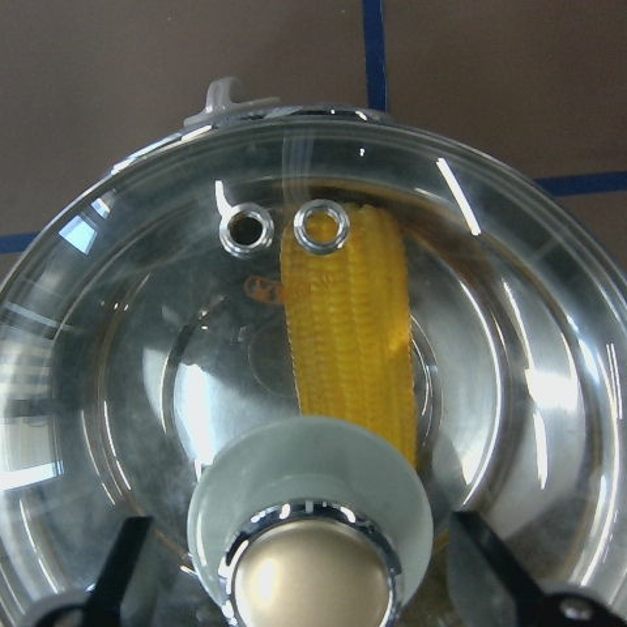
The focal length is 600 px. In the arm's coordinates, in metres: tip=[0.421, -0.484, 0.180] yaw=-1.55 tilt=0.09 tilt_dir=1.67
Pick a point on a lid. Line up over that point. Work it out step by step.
Lid: at (115, 352)
Going straight down, the gripper lands at: (299, 536)
Gap right in the image ~ -0.076 m
Gap up in the image ~ 0.035 m
Image right, in the arm's axes = (cos(yaw), sin(yaw)) = (cos(-1.55), sin(-1.55)) = (0.021, -1.000)
Image up, in the arm's axes = (-sin(yaw), cos(yaw)) = (1.000, 0.021)
Move = gap right * image right + gap up * image up = -0.076 * (0.021, -1.000) + 0.035 * (1.000, 0.021) = (0.033, 0.077) m
New position = tip + move = (0.421, -0.484) + (0.033, 0.077) = (0.454, -0.407) m
Length of the move = sqrt(0.033**2 + 0.077**2) = 0.084 m
Lined up before the move (within 0.02 m)? 0.084 >= 0.02, so no
